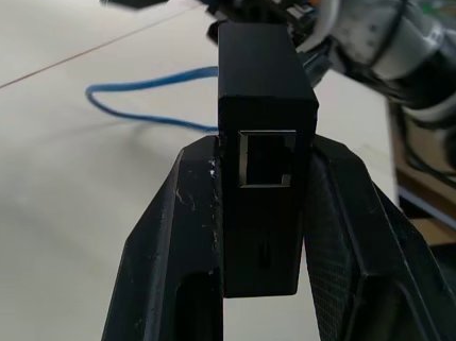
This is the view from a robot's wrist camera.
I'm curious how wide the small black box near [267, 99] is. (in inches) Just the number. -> 0.7
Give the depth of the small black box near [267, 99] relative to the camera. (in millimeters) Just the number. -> 83
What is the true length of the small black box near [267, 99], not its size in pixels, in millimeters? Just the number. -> 72
